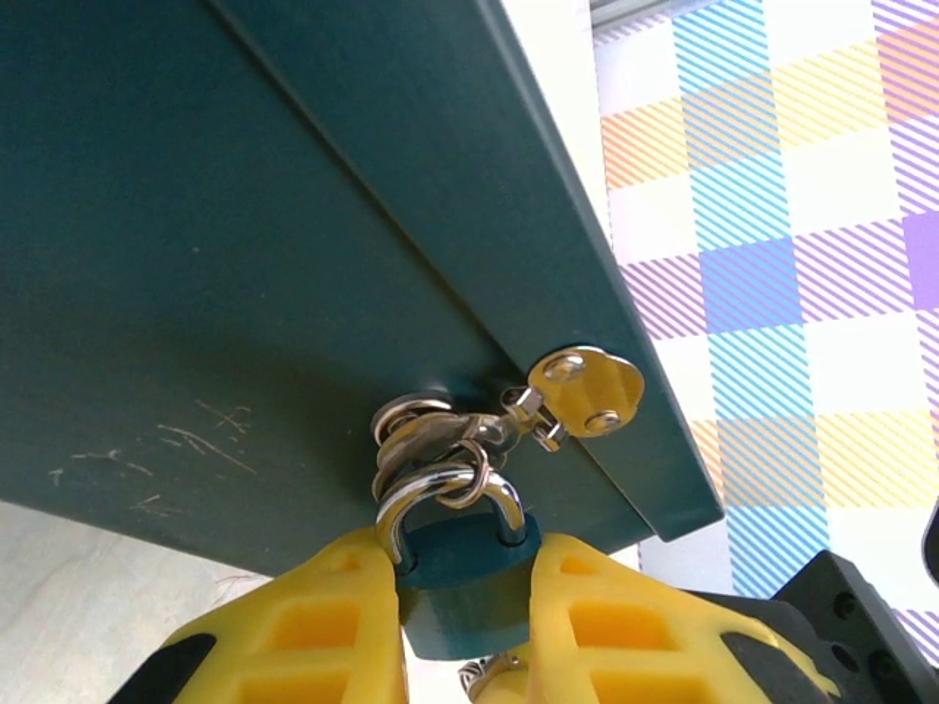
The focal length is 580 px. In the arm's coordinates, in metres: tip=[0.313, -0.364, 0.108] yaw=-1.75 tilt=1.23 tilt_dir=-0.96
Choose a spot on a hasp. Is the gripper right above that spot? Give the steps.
Hasp: at (587, 389)
Where the gripper would land: (254, 564)
Gap right in the image ≈ -0.017 m, ignoring height (the point only appears right of the landing spot because of the viewpoint)
Gap up in the image ≈ 0.023 m
Image right, in the arm's axes = (cos(yaw), sin(yaw)) = (cos(-1.75), sin(-1.75)) = (-0.178, -0.984)
Image up, in the arm's axes = (-sin(yaw), cos(yaw)) = (0.984, -0.178)
Move = gap right × image right + gap up × image up = -0.017 × (-0.178, -0.984) + 0.023 × (0.984, -0.178) = (0.026, 0.013) m
Target = tip + move = (0.313, -0.364) + (0.026, 0.013) = (0.339, -0.351) m
Distance to move = √(0.026² + 0.013²) = 0.029 m
Lined up (within 0.02 m)? 0.029 ≥ 0.02, so no
